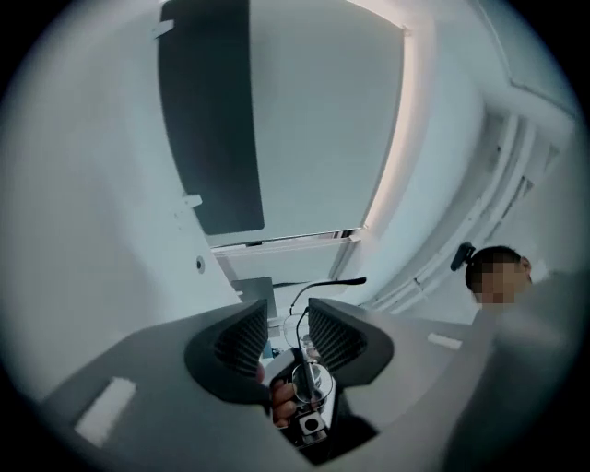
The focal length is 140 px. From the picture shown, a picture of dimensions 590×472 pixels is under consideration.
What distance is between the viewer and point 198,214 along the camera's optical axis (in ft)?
1.41

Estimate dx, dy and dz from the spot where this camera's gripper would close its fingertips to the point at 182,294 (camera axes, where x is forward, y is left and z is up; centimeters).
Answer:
(21.0, 32.2, -12.2)

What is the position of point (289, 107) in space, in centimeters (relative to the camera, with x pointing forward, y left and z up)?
(41.8, 1.3, 47.7)

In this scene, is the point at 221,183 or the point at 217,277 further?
the point at 217,277

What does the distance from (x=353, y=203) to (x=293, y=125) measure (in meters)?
0.56

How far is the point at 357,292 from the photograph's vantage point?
5.326ft

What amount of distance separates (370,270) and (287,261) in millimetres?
803

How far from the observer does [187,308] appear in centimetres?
32.6

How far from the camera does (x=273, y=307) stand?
3.410 feet

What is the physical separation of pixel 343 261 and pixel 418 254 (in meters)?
1.06

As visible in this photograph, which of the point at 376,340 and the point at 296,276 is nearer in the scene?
the point at 376,340

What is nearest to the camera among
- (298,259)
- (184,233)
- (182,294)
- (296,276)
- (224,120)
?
(224,120)

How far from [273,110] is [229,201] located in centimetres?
38.0

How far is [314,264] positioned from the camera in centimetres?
125.9

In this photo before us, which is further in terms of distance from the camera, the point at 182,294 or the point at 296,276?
the point at 296,276

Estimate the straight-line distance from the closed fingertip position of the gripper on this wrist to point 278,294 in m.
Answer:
1.50

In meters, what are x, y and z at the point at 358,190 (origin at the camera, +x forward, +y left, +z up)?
(0.753, -0.385, 0.255)

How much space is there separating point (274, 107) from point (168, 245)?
57.5 centimetres

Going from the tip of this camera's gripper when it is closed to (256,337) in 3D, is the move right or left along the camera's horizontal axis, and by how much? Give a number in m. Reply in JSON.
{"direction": "left", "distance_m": 0.037}

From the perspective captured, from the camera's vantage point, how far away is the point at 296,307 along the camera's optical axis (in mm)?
1468

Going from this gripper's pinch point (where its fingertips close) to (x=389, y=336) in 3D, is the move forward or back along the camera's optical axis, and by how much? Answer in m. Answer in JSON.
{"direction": "back", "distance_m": 0.058}

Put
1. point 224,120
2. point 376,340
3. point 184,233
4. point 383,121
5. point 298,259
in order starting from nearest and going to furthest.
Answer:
point 376,340, point 224,120, point 184,233, point 383,121, point 298,259

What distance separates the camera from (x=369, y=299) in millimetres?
2182

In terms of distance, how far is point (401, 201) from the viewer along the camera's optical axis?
2.212 ft

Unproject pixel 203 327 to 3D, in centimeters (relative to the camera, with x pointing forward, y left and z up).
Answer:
(6.1, 5.0, -5.3)

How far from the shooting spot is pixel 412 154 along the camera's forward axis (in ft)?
1.73

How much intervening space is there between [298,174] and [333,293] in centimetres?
138.0
